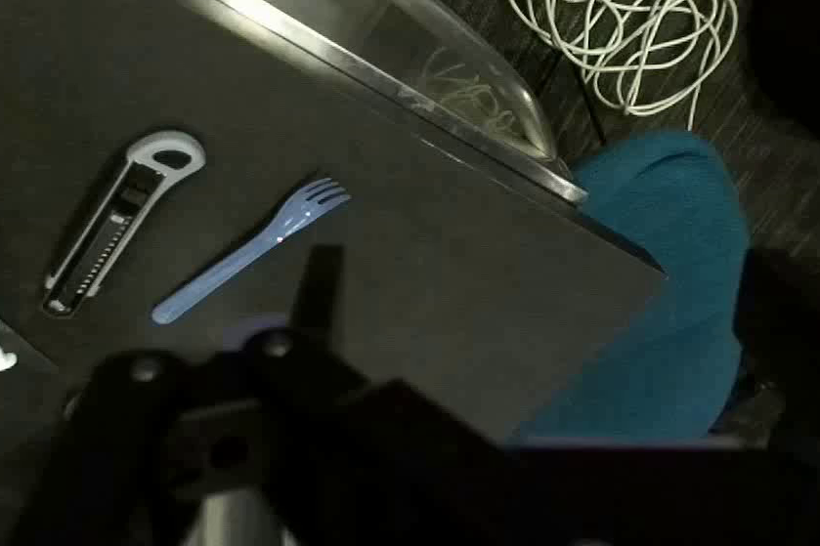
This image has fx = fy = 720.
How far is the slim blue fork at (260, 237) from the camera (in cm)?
50.7
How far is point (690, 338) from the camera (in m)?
1.325
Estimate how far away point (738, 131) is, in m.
1.621
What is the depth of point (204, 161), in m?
0.442
